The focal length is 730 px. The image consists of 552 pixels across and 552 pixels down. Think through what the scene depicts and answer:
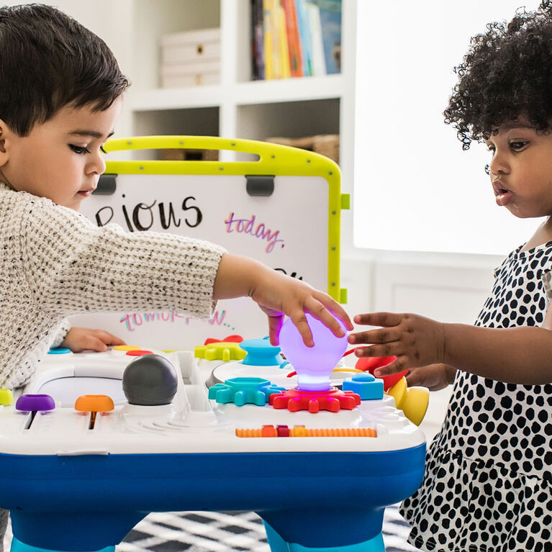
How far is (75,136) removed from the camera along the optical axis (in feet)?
2.35

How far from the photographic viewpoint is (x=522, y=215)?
91 centimetres

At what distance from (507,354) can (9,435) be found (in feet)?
1.50

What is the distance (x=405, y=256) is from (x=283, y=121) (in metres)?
0.68

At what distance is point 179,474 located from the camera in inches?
21.0

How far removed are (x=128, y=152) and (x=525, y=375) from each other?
74.0 inches

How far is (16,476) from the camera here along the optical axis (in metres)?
0.52

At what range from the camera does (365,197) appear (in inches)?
86.9

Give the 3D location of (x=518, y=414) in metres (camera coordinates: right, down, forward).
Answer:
(0.28, 0.16, 0.83)

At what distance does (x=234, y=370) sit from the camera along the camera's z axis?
79cm

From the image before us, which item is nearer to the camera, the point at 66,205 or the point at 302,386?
the point at 302,386

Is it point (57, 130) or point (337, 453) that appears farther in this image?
point (57, 130)

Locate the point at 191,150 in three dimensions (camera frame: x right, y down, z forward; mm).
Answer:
(-271, -403, 2344)

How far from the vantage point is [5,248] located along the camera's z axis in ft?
2.08

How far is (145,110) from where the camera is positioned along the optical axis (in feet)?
7.96

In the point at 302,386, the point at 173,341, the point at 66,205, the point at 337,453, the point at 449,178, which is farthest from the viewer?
the point at 449,178

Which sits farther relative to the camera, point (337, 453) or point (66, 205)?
point (66, 205)

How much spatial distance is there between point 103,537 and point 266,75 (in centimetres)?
189

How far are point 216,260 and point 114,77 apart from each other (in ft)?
0.83

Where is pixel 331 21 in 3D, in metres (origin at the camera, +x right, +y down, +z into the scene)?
(0.17, -0.76, 2.17)

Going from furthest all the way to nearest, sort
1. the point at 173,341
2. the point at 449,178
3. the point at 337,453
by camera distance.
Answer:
1. the point at 449,178
2. the point at 173,341
3. the point at 337,453

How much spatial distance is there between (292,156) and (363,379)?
0.54 metres

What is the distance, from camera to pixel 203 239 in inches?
45.3
